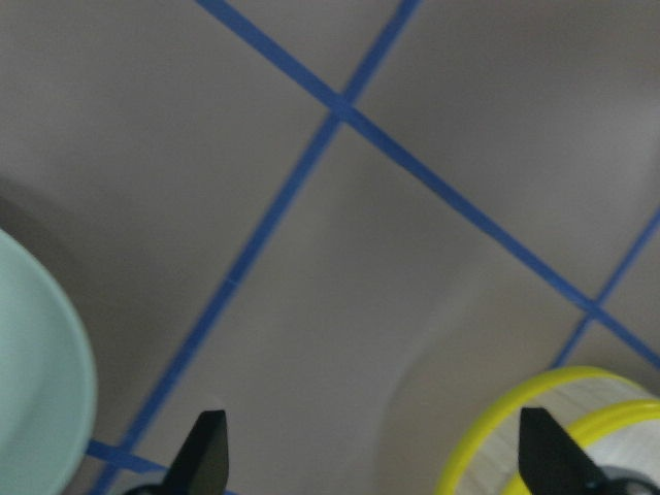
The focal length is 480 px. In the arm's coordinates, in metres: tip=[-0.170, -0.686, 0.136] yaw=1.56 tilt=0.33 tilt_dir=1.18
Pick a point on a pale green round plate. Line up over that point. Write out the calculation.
Pale green round plate: pixel (46, 363)
Going straight down, the gripper lands at: (284, 296)
Gap right in the picture ≈ -0.128 m
Gap up in the picture ≈ -0.020 m
Picture right, in the arm's axes = (cos(yaw), sin(yaw)) = (cos(1.56), sin(1.56)) = (0.011, 1.000)
Picture up, in the arm's axes = (-sin(yaw), cos(yaw)) = (-1.000, 0.011)
Move = gap right * picture right + gap up * picture up = -0.128 * (0.011, 1.000) + (-0.020) * (-1.000, 0.011) = (0.019, -0.128) m
New position = tip + move = (-0.170, -0.686) + (0.019, -0.128) = (-0.151, -0.814) m
Length of the move = sqrt(0.019^2 + (-0.128)^2) = 0.129 m
Lined up before the move (within 0.02 m)? 0.129 >= 0.02, so no
